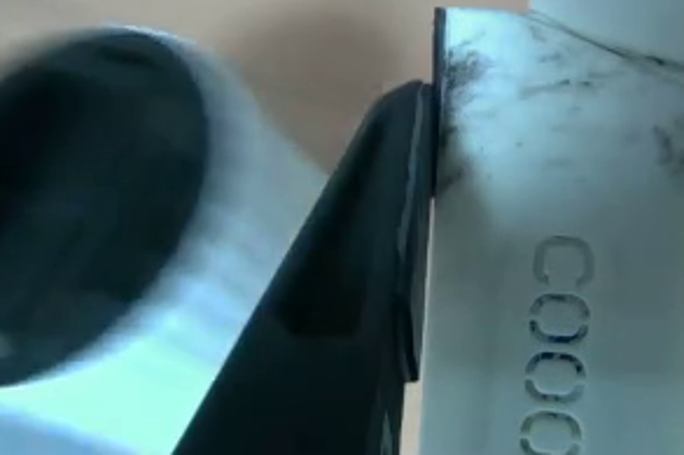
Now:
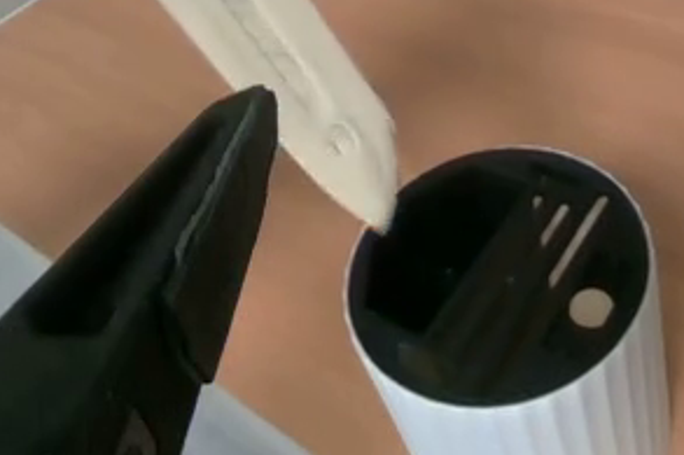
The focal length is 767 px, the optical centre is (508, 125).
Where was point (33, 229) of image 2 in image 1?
out of view
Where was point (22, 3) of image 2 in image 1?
out of view
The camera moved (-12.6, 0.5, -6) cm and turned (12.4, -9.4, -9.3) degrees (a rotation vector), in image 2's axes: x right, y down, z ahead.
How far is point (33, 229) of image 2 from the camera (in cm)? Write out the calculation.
In image 1: out of view, so can't triangulate
Depth by eye ~ 72.5 cm
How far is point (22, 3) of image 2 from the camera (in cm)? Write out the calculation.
In image 1: out of view, so can't triangulate
Depth by eye ~ 102.3 cm
